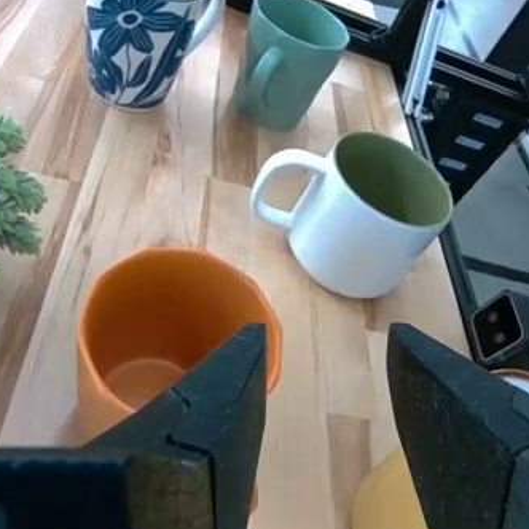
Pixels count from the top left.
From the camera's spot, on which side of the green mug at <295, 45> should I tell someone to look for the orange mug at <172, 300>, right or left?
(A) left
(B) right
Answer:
A
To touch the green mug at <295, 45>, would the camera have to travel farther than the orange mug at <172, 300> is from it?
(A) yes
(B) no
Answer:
A
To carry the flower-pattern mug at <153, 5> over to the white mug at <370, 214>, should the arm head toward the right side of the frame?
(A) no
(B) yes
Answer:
B
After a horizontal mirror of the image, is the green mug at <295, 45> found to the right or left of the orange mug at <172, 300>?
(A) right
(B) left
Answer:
B
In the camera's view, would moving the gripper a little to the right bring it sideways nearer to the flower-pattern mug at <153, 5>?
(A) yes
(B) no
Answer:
B
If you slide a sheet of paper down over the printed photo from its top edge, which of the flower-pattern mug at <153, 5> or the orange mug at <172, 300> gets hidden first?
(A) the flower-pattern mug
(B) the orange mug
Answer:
A
